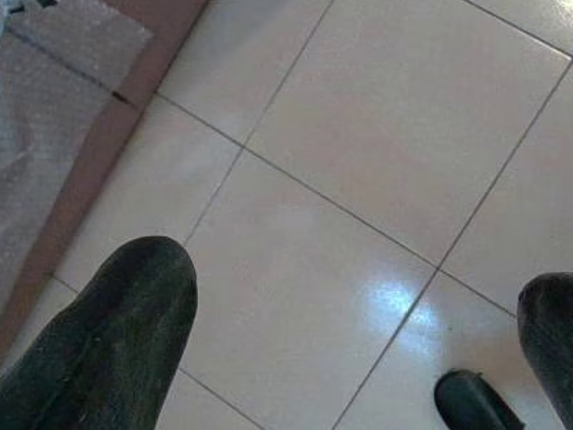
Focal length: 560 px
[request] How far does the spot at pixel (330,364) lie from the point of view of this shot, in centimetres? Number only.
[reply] 67.3
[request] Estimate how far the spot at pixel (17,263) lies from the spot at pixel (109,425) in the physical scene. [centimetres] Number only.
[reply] 62.2
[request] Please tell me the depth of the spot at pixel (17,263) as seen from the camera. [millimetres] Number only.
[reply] 627
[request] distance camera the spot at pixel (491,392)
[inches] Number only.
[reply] 24.2
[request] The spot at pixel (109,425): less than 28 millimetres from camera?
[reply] Nope
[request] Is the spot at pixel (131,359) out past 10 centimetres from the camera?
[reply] Nope
